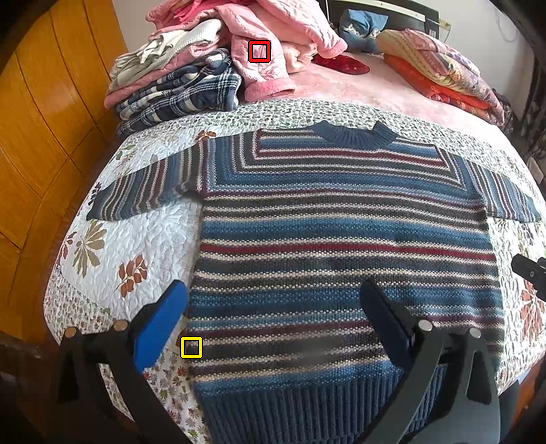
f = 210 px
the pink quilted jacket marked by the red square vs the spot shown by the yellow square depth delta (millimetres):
265
